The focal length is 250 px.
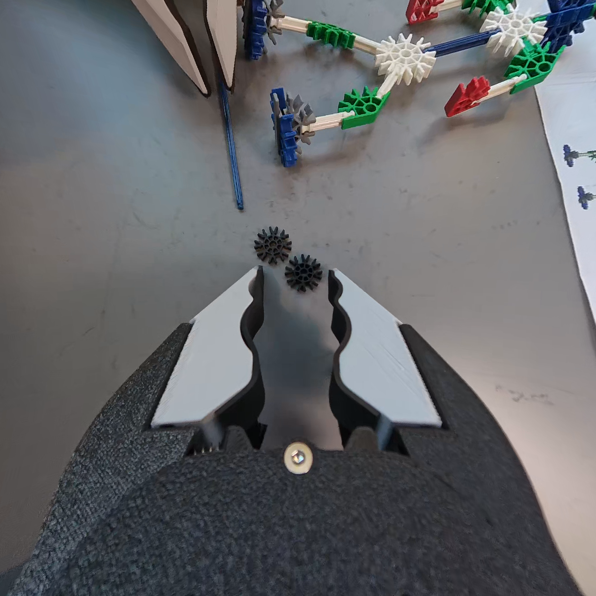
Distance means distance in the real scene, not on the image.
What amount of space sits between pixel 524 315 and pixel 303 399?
0.15 meters

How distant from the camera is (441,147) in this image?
0.17m

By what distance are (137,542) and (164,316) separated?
124 millimetres

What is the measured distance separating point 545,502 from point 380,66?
283 millimetres

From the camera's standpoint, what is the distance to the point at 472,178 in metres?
0.17

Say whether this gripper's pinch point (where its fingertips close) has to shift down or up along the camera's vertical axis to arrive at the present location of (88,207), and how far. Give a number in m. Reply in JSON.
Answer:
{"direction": "up", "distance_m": 0.041}

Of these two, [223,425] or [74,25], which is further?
[74,25]

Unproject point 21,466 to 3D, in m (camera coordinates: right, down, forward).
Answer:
(-0.150, 0.092, 0.136)

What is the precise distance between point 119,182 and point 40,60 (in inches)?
3.90

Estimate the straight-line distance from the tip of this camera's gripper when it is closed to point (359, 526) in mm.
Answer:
123

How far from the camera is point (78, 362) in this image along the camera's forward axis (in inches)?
5.67

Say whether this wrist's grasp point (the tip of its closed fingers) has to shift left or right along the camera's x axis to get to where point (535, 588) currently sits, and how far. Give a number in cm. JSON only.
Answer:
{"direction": "right", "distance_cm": 3.6}

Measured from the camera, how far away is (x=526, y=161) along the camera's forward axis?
0.17m

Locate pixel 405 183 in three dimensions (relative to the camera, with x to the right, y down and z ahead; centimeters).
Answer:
(7.1, -7.6, 16.6)

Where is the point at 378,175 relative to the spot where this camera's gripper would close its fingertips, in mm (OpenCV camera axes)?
(54, -67, 13)

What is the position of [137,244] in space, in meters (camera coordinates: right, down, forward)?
(-0.098, -0.033, 0.153)

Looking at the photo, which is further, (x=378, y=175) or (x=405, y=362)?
(x=378, y=175)

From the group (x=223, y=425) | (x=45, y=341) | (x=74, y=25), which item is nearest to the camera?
(x=223, y=425)

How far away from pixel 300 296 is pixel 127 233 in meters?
0.11

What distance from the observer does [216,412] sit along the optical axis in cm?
6.4

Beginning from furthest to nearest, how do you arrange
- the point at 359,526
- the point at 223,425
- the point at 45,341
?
the point at 45,341, the point at 223,425, the point at 359,526

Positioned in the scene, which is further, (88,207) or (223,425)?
(88,207)

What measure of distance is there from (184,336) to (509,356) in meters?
0.19

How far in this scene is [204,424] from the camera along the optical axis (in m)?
0.06

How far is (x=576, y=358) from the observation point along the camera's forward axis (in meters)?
0.16

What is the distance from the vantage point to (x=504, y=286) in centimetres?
16.1

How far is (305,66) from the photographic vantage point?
6.77 inches
